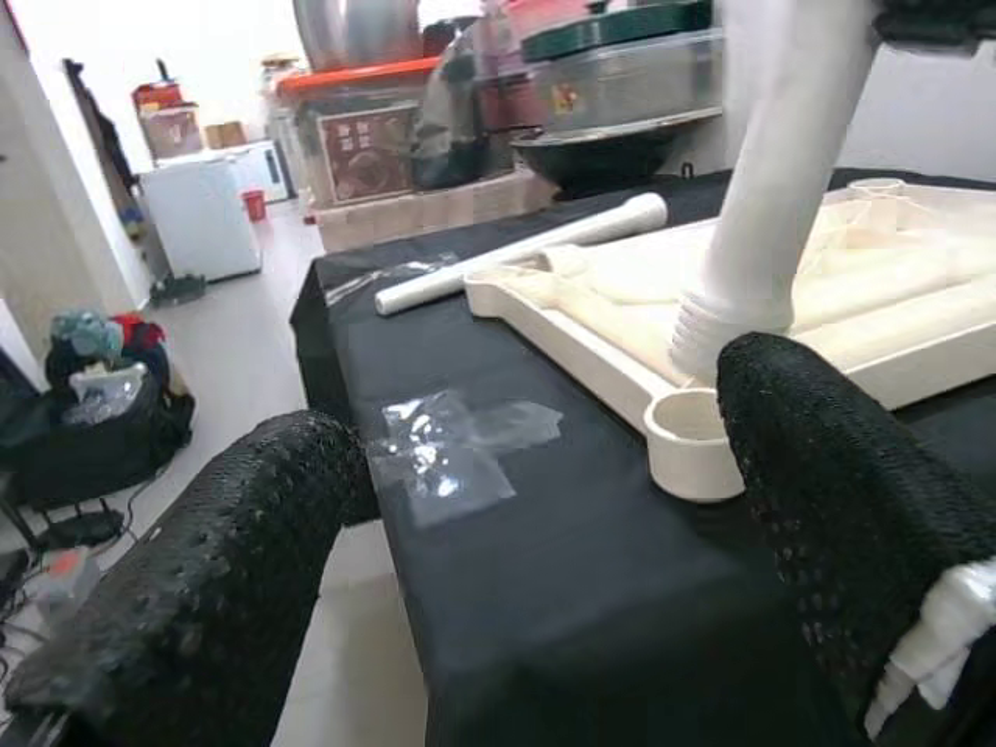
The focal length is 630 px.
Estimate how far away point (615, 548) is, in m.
0.286
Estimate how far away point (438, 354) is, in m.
0.534
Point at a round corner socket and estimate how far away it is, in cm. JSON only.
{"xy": [693, 466], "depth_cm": 30.1}
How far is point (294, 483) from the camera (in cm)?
8.0
